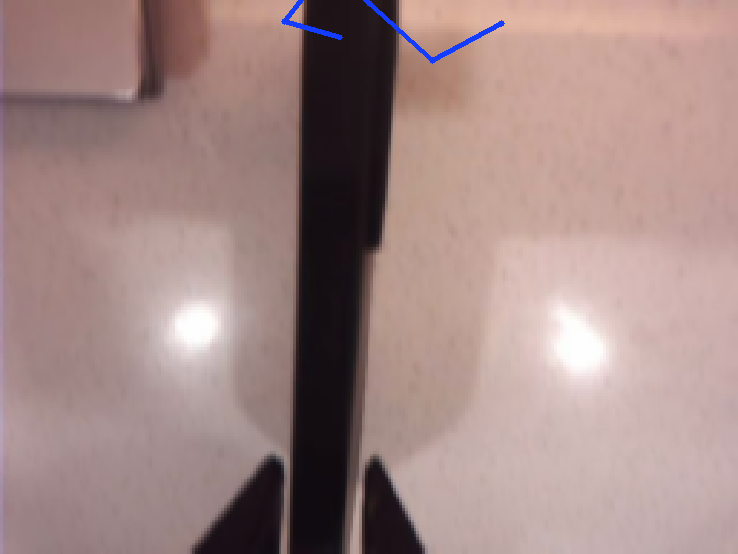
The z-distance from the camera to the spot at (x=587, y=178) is 15 cm.
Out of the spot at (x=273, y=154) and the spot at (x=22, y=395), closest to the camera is the spot at (x=273, y=154).
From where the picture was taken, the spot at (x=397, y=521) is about 8 cm away.
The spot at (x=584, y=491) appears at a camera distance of 18 cm.
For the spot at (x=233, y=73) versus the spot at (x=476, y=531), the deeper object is the spot at (x=476, y=531).
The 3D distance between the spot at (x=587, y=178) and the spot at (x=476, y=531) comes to 13 cm.
